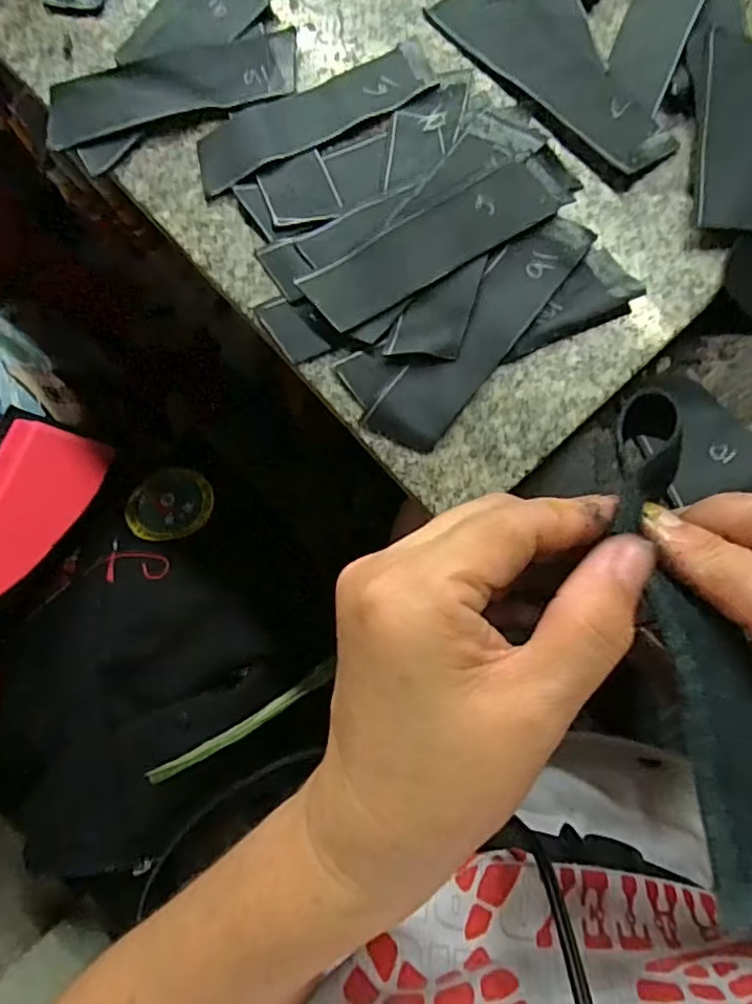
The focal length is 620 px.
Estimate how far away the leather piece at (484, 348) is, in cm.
26.1
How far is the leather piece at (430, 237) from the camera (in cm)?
26.3
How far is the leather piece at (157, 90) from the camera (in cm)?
28.9
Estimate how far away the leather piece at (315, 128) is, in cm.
28.4
